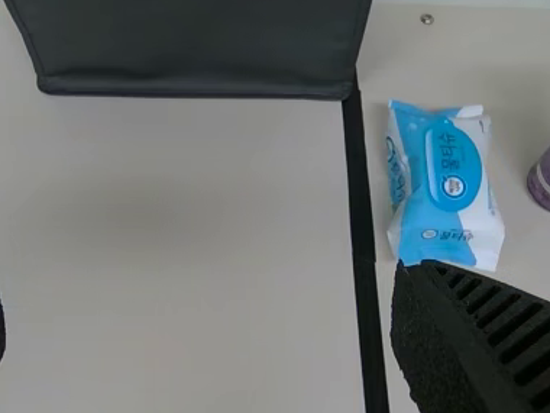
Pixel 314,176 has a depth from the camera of 51.3 cm.
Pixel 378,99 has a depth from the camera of 56.1 cm.
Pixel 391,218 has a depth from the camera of 49.8 cm.
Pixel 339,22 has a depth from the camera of 48.5 cm.
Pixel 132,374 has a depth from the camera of 41.7 cm.
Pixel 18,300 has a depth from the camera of 43.7 cm.
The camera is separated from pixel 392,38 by 60.0 cm.
